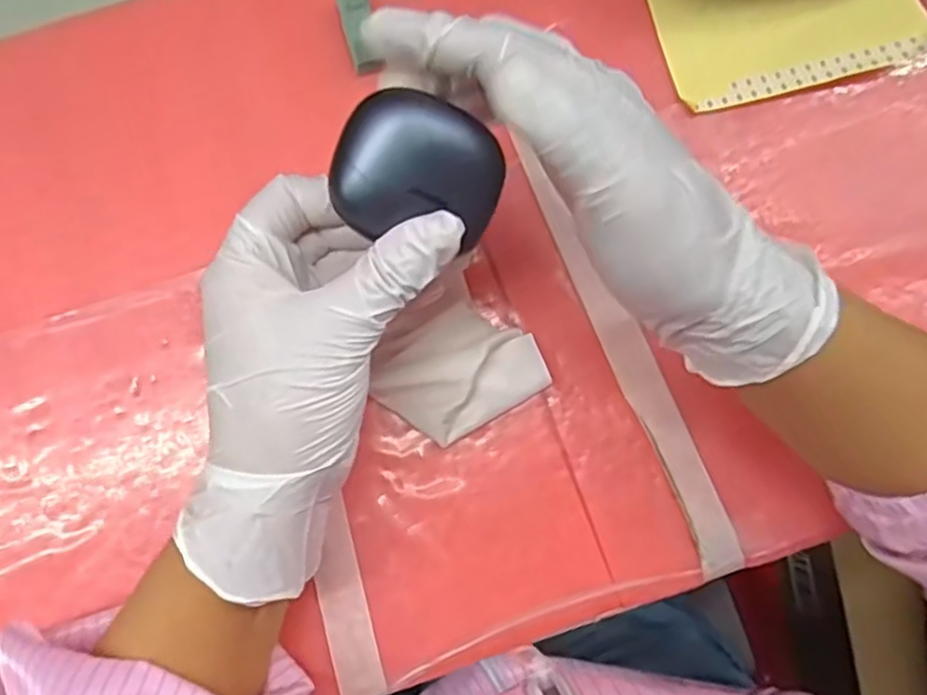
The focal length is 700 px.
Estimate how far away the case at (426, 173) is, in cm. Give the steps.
Edge pixels: (328, 172), (506, 172)
Actual size ≈ 5.7 cm
Size in pixels = 506 − 328 = 178 px
Depth = focal length × actual size / size in pixels = 700 × 5.7 / 178 = 22.4 cm
